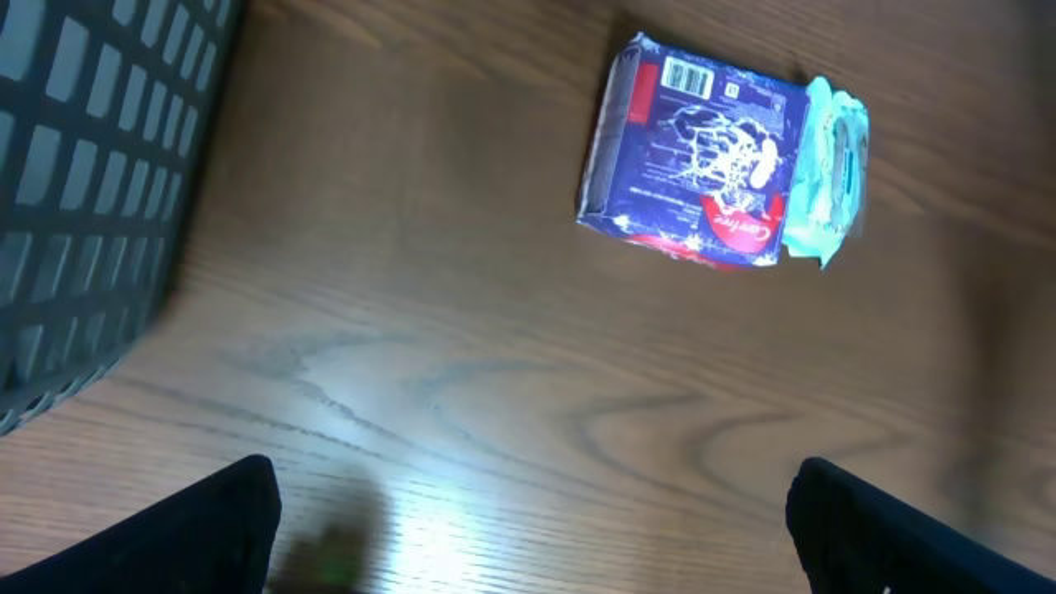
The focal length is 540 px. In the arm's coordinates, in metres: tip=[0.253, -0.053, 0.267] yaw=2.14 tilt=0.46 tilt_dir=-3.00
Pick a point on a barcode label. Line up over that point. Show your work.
Barcode label: pixel (687, 76)
Where the gripper would land: (448, 331)
Error right in the image ≈ 0.141 m
Error up in the image ≈ 0.161 m
Image right, in the arm's axes = (cos(yaw), sin(yaw)) = (cos(2.14), sin(2.14)) = (-0.539, 0.842)
Image up, in the arm's axes = (-sin(yaw), cos(yaw)) = (-0.842, -0.539)
Move = error right × image right + error up × image up = 0.141 × (-0.539, 0.842) + 0.161 × (-0.842, -0.539) = (-0.212, 0.032) m
Goal = tip + move = (0.253, -0.053) + (-0.212, 0.032) = (0.041, -0.021) m
Distance to move = √((-0.212)² + 0.032²) = 0.214 m
Lined up to begin with (within 0.02 m)? 0.214 ≥ 0.02, so no
